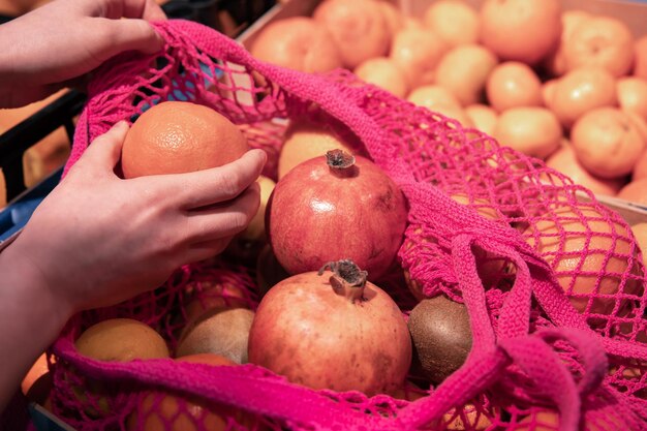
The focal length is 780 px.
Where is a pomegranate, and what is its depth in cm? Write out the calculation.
Location: (332, 332)
Endpoints: (257, 315), (410, 350)
Span in the image = sqrt((410 - 257)^2 + (350 - 315)^2) = 157 px
Real span: about 8.5 cm
Depth = focal length * real span / span in the image = 780 * 8.5 / 157 = 42.2 cm
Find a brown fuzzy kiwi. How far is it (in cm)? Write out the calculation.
Location: (439, 337)
Endpoints: (436, 383), (441, 296)
Span in the image = sqrt((441 - 436)^2 + (383 - 296)^2) = 87 px
Real span: about 5.2 cm
Depth = focal length * real span / span in the image = 780 * 5.2 / 87 = 46.6 cm
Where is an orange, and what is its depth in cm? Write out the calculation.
Location: (180, 141)
Endpoints: (122, 149), (242, 133)
Span in the image = sqrt((242 - 122)^2 + (149 - 133)^2) = 121 px
Real span: about 7.3 cm
Depth = focal length * real span / span in the image = 780 * 7.3 / 121 = 47.1 cm
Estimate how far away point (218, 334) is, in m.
0.488
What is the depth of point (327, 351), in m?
0.411
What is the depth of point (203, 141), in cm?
46.6
